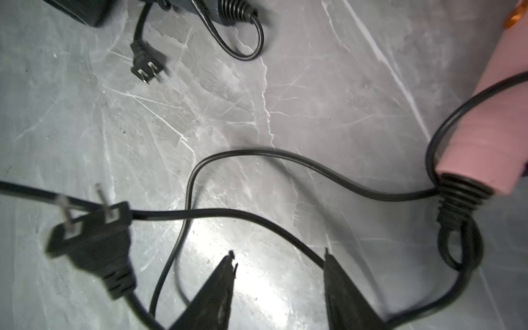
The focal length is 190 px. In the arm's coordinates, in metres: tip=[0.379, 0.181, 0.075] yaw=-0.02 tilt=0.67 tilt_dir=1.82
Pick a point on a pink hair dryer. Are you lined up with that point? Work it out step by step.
Pink hair dryer: at (491, 137)
Where the gripper would land if it went straight down: (287, 240)
Gap right in the image ≈ 0.119 m
Gap up in the image ≈ 0.064 m
Image right, in the arm's axes = (cos(yaw), sin(yaw)) = (cos(-0.02), sin(-0.02)) = (1.000, -0.020)
Image up, in the arm's axes = (-sin(yaw), cos(yaw)) = (0.020, 1.000)
Move = gap right * image right + gap up * image up = 0.119 * (1.000, -0.020) + 0.064 * (0.020, 1.000) = (0.120, 0.062) m
New position = tip + move = (0.379, 0.181) + (0.120, 0.062) = (0.499, 0.243) m
Length of the move = sqrt(0.120^2 + 0.062^2) = 0.135 m
Lined up (within 0.02 m)? 0.135 >= 0.02, so no
